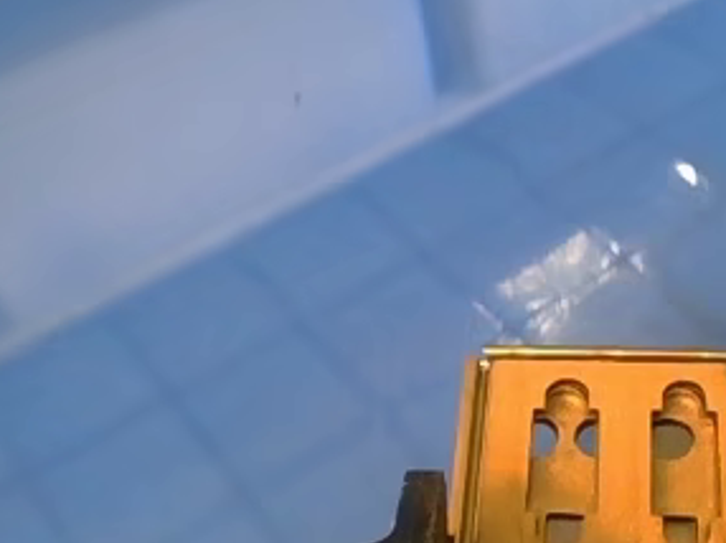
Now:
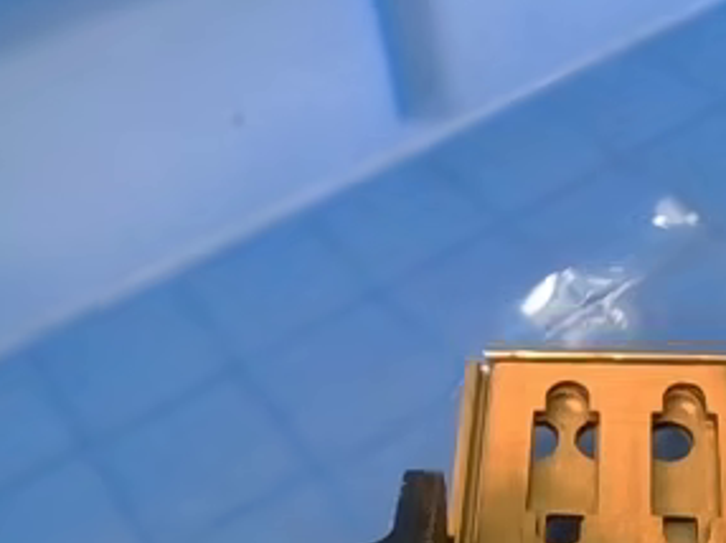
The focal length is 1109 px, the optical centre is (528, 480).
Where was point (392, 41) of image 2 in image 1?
[429, 23]
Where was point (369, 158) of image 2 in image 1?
[407, 132]
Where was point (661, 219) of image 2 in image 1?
[674, 184]
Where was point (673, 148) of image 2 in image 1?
[687, 120]
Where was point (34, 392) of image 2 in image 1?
[111, 350]
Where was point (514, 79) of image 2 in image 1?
[537, 57]
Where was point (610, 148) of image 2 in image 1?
[629, 120]
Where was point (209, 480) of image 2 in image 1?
[281, 426]
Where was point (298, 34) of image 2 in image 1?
[347, 17]
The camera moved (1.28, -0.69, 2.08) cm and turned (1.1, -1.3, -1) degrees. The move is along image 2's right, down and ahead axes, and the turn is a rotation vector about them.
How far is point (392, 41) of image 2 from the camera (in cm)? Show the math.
In image 1: (429, 23)
Lens distortion: small
Without the rotation = (429, 23) rotated by (-1.1, 1.3, 1) degrees = (463, 47)
Shift in x = 463 − 392 = 71 px
Pixels from centre = 463 − 528 = -65 px
Depth = (focal length × move right − pixels from centre × move ahead) / shift = (1109 × 1.28 − (-65) × 2.08) / 71 = (1419.52 − (-135.2)) / 71 = 1554.72 / 71 = 21.9 cm
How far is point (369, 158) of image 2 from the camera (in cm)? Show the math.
In image 1: (407, 132)
Lens distortion: small
Without the rotation = (407, 132) rotated by (-1.1, 1.3, 1) degrees = (439, 154)
Shift in x = 439 − 369 = 70 px
Pixels from centre = 439 − 528 = -89 px
Depth = (focal length × move right − pixels from centre × move ahead) / shift = (1109 × 1.28 − (-89) × 2.08) / 70 = (1419.52 − (-185.12)) / 70 = 1604.64 / 70 = 22.9 cm
